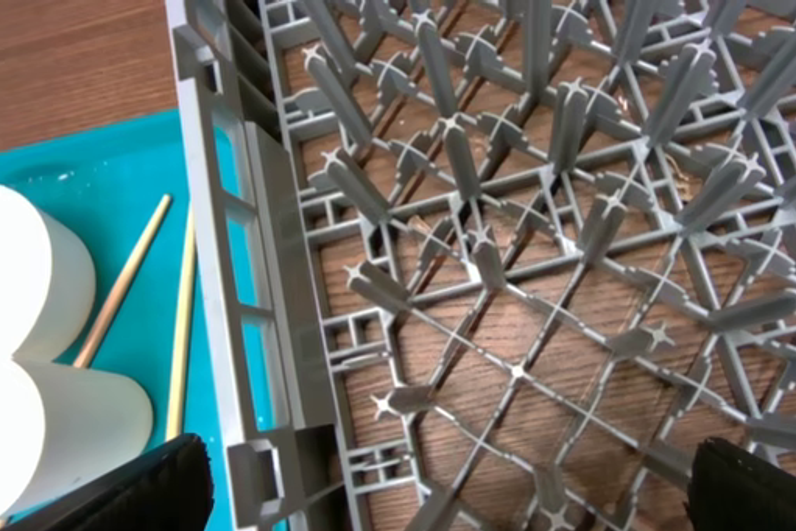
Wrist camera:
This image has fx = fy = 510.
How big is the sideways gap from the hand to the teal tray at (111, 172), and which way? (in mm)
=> About 232 mm left, I think.
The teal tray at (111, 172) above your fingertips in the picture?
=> Yes.
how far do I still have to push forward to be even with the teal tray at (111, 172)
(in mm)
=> Approx. 267 mm.
